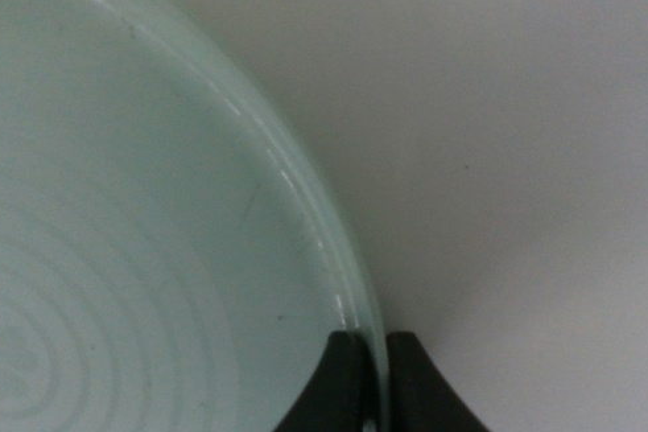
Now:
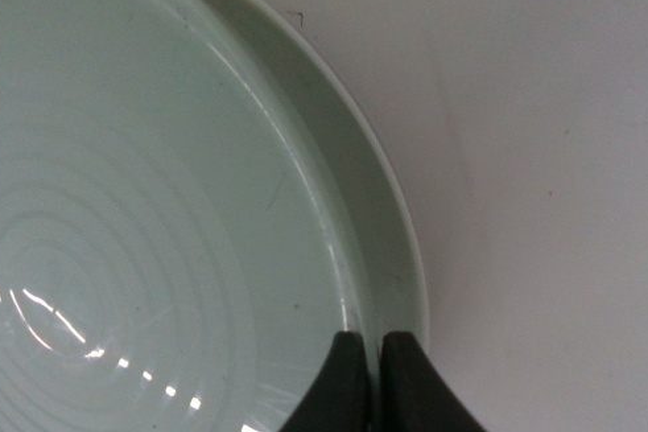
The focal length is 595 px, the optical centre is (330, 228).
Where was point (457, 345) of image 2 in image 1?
out of view
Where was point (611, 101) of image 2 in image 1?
out of view
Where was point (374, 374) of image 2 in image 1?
on the gripper
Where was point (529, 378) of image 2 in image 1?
out of view
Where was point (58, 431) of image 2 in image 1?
out of view
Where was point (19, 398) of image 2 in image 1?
out of view
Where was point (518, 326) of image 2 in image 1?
out of view
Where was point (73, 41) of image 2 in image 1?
out of view
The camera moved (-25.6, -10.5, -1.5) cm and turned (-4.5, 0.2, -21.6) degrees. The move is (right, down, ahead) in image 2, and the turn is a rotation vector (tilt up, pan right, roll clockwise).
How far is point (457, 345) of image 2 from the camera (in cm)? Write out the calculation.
In image 1: out of view, so can't triangulate
Depth ≈ 16.8 cm
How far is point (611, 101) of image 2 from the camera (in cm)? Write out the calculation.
In image 1: out of view, so can't triangulate
Depth ≈ 14.3 cm
